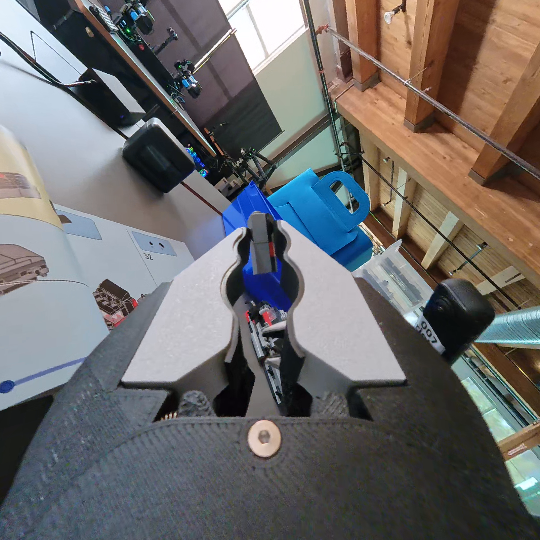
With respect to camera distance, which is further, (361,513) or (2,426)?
(2,426)

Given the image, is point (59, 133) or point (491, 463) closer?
point (491, 463)

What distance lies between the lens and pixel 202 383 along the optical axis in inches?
2.68

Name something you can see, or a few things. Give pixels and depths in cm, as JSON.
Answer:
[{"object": "blue bag", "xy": [325, 212], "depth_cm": 77.4}]

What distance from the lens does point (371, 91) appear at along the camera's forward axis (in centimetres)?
438.7

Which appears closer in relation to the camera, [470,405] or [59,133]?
[470,405]

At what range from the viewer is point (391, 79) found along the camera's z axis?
4.097 meters

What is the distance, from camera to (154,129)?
31.4 cm

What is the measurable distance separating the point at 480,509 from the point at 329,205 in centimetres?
77.9

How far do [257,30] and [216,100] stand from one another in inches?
40.56

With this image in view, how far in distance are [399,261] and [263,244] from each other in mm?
1970

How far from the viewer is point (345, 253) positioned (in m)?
0.753

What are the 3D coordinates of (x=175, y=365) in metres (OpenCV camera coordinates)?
(-0.024, 0.023, 0.068)

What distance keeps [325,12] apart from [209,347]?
5.217m

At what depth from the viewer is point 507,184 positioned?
135.05 inches

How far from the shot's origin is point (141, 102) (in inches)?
84.59

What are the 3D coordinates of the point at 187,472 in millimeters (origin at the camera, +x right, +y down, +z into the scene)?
(-14, 34, 48)

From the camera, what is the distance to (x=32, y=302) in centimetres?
8.9
